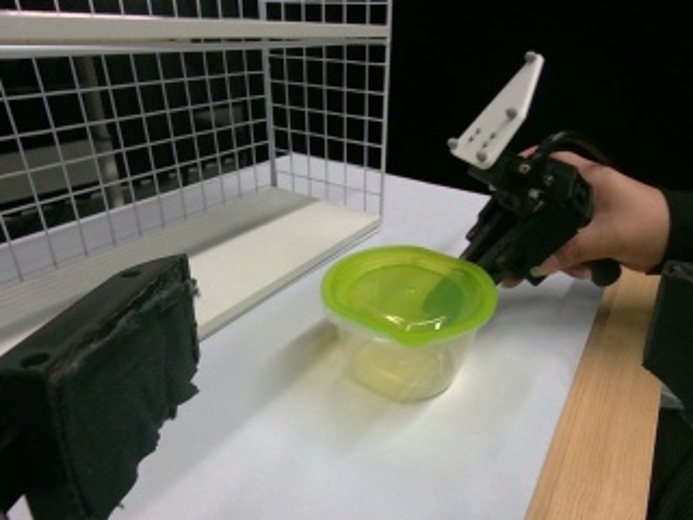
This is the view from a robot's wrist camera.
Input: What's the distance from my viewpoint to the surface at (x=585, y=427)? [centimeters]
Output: 28.9 centimeters.
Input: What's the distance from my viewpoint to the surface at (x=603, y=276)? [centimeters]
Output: 34.0 centimeters.
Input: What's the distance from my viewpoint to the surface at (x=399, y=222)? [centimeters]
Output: 53.0 centimeters.
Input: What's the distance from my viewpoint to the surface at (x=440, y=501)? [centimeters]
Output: 22.4 centimeters.
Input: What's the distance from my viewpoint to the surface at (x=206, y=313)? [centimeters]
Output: 34.3 centimeters.
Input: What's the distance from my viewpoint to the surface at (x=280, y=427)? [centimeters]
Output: 26.5 centimeters.
